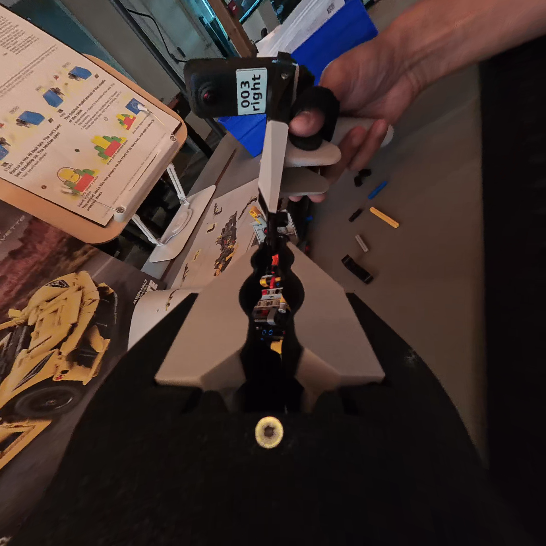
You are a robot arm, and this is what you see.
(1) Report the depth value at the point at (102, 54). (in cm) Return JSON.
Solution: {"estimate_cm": 328.5}
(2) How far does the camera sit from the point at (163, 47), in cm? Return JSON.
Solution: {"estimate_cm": 390.6}
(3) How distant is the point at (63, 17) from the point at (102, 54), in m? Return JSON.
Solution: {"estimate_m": 0.460}
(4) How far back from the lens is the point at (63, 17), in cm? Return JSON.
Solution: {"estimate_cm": 298.0}
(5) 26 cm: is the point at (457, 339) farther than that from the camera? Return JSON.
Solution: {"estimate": false}
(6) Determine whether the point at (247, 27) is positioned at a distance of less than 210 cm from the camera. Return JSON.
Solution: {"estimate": false}
